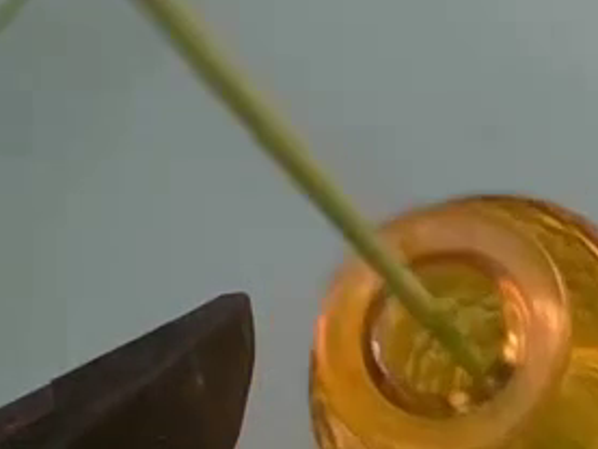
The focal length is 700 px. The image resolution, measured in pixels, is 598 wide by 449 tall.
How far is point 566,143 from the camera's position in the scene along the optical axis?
231 mm

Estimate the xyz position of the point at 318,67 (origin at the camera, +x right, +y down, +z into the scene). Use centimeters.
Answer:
(0.9, -6.5, 29.4)

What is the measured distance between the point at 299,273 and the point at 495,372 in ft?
0.41

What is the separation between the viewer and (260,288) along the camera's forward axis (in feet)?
0.88

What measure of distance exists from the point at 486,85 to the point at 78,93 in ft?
0.63

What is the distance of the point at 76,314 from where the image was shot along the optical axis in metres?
0.30

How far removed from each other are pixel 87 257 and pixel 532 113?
0.19 m

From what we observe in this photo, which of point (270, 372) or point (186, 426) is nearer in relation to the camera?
point (186, 426)

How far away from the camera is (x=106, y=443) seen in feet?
0.24

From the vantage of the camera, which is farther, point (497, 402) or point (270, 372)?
point (270, 372)

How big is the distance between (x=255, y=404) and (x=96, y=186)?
127 millimetres

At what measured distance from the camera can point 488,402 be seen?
14.3 cm

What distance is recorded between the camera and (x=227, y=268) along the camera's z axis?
276mm

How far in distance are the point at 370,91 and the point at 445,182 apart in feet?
0.18

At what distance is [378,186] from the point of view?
26.0cm

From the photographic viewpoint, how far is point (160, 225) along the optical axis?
29.9cm

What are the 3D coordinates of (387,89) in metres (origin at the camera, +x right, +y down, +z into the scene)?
(0.035, -0.053, 0.274)

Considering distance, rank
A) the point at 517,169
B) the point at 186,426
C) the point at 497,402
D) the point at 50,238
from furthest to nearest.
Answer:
the point at 50,238 → the point at 517,169 → the point at 497,402 → the point at 186,426

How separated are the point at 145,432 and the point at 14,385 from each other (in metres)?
0.24

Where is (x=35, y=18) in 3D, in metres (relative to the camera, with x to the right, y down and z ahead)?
(-0.128, -0.104, 0.387)

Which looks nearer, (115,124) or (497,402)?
(497,402)

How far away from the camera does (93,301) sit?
300 millimetres

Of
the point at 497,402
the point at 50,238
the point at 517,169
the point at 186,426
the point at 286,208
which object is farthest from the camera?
the point at 50,238
